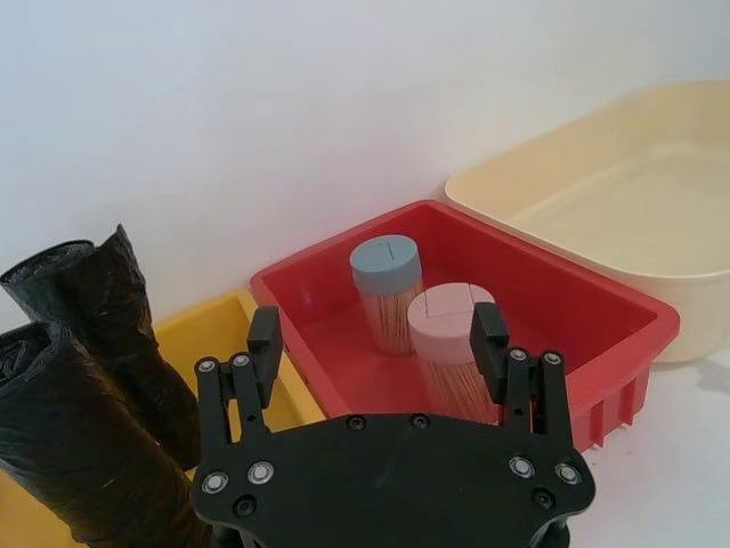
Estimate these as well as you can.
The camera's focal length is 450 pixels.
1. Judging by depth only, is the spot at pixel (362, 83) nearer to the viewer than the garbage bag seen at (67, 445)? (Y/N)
N.
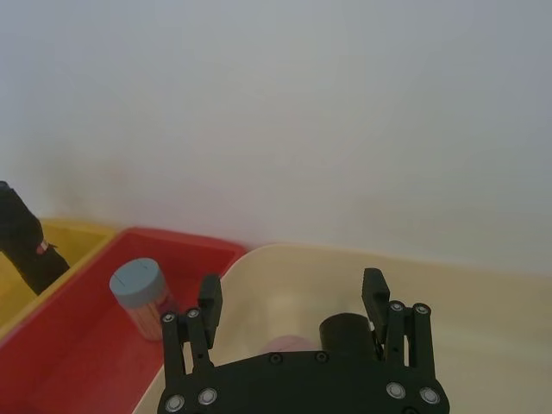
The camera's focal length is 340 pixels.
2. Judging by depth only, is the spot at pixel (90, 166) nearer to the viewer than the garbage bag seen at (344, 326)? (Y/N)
N.
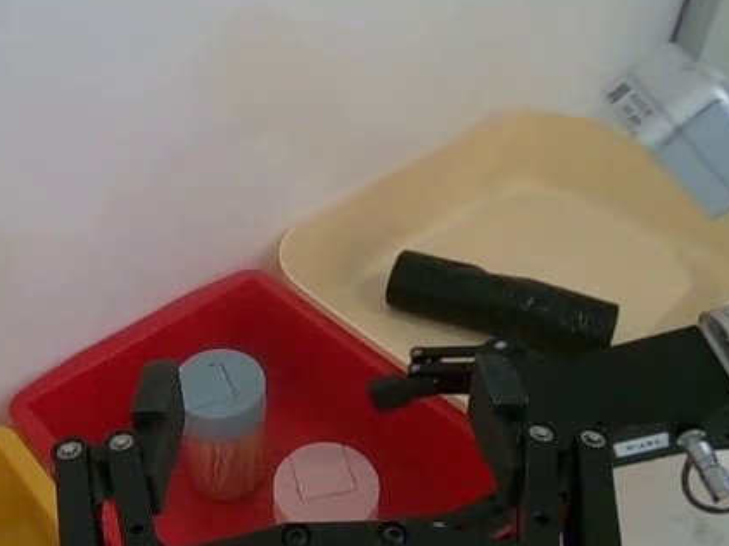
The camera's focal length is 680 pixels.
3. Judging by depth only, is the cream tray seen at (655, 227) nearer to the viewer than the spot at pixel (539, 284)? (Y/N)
N.
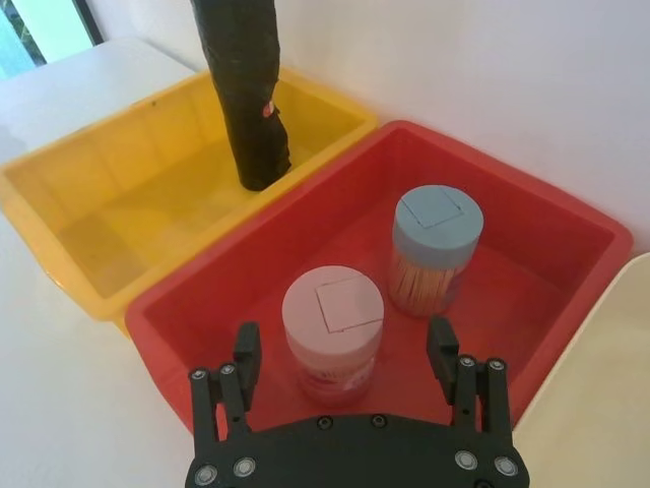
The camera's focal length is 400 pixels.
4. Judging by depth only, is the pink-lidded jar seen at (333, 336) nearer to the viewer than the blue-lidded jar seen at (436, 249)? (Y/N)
Y.
